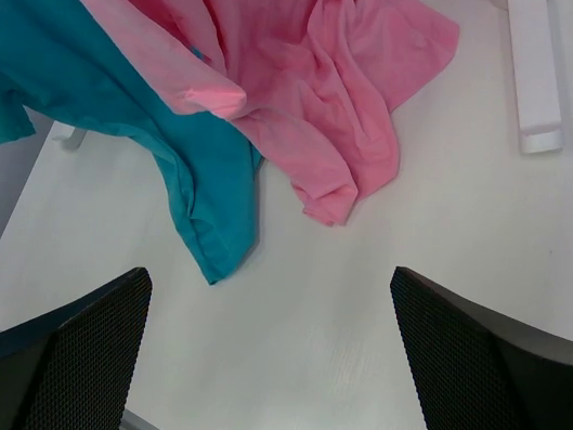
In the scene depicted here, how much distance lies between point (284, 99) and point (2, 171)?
1.718 feet

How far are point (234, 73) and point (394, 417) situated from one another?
0.33 meters

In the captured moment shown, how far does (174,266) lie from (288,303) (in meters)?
0.15

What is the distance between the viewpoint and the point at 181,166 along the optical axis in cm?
48.1

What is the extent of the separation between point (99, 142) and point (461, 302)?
612mm

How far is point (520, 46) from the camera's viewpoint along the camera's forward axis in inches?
14.35

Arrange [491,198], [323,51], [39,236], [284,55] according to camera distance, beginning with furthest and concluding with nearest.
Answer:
[39,236] → [284,55] → [323,51] → [491,198]

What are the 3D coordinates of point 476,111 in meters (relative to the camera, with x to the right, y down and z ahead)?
(0.168, -0.092, 0.382)

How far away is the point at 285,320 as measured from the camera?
393 millimetres

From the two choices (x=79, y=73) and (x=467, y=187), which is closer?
(x=467, y=187)

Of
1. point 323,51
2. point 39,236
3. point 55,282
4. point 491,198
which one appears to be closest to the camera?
point 491,198

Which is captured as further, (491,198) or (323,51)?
(323,51)

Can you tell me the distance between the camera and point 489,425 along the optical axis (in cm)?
8.4

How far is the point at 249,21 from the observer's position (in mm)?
414

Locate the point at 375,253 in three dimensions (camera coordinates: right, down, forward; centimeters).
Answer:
(7.8, 3.5, 37.7)

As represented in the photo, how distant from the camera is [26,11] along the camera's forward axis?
406mm

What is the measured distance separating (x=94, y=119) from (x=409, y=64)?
35.0cm

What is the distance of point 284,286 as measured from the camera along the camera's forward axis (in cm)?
40.5

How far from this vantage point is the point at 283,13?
0.44m

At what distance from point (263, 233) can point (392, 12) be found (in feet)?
0.84

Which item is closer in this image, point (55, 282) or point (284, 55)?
point (284, 55)

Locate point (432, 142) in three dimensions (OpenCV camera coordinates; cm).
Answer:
(13.3, -6.6, 39.0)

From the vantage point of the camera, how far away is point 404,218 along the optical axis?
377 mm
